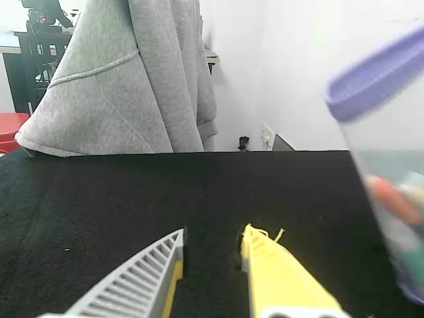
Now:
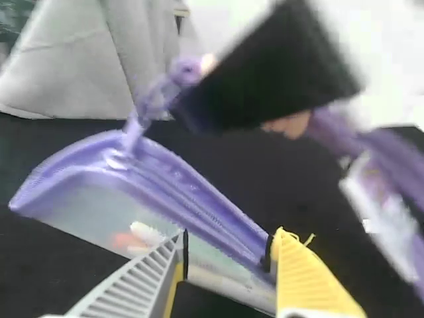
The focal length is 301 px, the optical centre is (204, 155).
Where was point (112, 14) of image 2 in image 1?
[147, 45]
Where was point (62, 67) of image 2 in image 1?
[96, 101]
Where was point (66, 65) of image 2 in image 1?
[100, 98]
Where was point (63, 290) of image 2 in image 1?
out of view
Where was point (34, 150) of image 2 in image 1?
[62, 187]
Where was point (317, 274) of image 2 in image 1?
on the gripper
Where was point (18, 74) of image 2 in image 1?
[52, 110]
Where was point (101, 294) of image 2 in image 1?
on the gripper
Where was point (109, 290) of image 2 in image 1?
on the gripper
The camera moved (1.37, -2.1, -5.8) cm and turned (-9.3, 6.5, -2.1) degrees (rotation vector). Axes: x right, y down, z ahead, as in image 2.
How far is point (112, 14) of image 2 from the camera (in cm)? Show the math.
Match in image 1: (147, 45)
Lens distortion: small
Without the rotation = (147, 45) rotated by (9.3, -6.5, 2.1) degrees = (110, -22)
Parallax in y = -22 − 14 = -36 px
Pixels from centre = -22 − 155 = -177 px
Depth = (focal length × move down − pixels from centre × move ahead) ÷ parallax = (301 × (-2.1) − (-177) × (-5.8)) ÷ (-36) = (-632.1 − 1026.6) ÷ (-36) = -1658.7 ÷ (-36) = 46.1 cm
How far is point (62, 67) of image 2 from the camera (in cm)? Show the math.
Match in image 1: (96, 101)
Lens distortion: small
Without the rotation = (96, 101) rotated by (9.3, -6.5, 2.1) degrees = (53, 39)
Parallax in y = 39 − 67 = -28 px
Pixels from centre = 39 − 155 = -116 px
Depth = (focal length × move down − pixels from centre × move ahead) ÷ parallax = (301 × (-2.1) − (-116) × (-5.8)) ÷ (-28) = (-632.1 − 672.8) ÷ (-28) = -1304.9 ÷ (-28) = 46.6 cm
